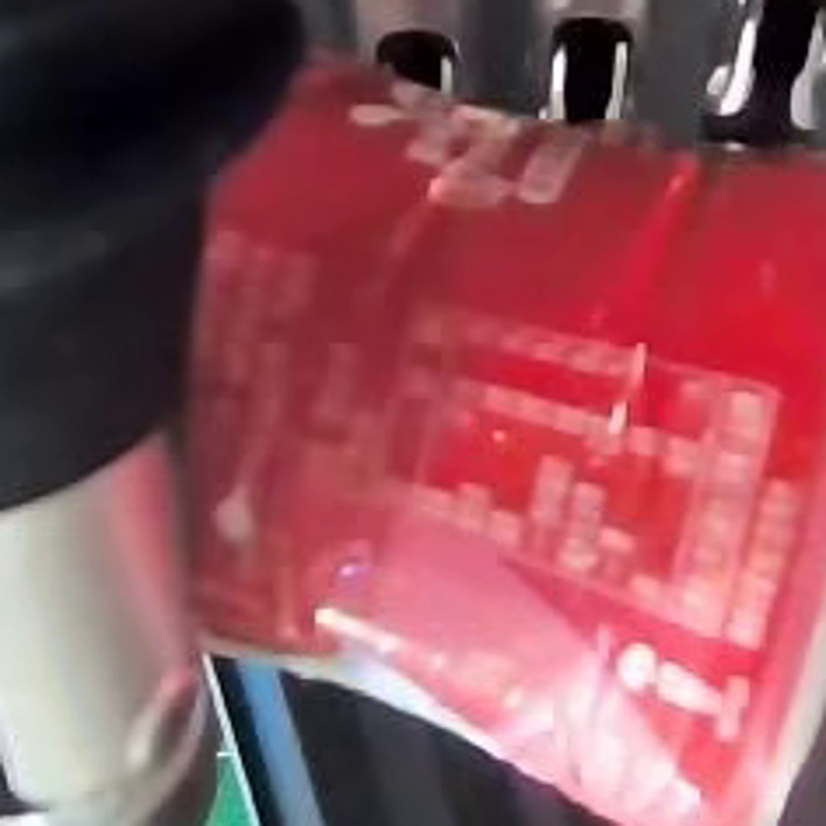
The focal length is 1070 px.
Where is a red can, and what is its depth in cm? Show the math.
Location: (554, 390)
Endpoints: (481, 742), (594, 126)
Span in the image = √((594 − 481)² + (742 − 126)²) = 626 px
Physical span ≈ 5.8 cm
Distance = focal length × physical span ÷ span in the image = 1070 × 5.8 ÷ 626 = 9.9 cm
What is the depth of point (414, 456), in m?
0.093
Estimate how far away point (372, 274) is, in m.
0.097
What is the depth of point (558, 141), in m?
0.105
